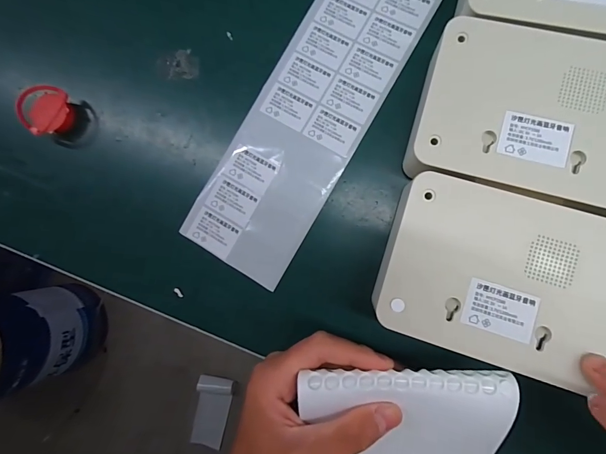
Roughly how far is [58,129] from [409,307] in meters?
0.328

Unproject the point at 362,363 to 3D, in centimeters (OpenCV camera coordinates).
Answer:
(3.6, 8.1, 21.4)

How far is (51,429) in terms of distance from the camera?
100.1cm

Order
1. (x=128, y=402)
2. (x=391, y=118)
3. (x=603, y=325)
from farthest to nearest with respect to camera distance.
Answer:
(x=128, y=402), (x=391, y=118), (x=603, y=325)

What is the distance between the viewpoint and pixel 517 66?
8.34 inches

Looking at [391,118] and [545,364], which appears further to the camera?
[391,118]

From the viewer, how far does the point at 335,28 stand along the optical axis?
0.285 meters

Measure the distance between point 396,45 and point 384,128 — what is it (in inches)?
2.76

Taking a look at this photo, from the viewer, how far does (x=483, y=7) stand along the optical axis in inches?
8.45

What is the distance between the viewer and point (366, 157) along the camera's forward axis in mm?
280

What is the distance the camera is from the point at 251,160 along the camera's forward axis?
11.49 inches

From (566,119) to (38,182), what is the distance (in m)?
0.427

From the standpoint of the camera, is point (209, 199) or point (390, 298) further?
point (209, 199)

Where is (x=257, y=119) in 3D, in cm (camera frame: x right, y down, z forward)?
(-3.8, -9.1, 29.1)

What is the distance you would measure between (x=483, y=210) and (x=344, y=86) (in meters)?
0.150

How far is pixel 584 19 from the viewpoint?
0.204 m

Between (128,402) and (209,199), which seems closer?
(209,199)

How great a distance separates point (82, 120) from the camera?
1.072ft

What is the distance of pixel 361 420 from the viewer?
0.211m

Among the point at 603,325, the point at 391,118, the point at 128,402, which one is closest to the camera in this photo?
the point at 603,325

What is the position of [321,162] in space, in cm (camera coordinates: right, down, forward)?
(1.6, -5.4, 28.4)

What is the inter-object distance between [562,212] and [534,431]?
18.5 centimetres

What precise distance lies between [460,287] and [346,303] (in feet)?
0.314
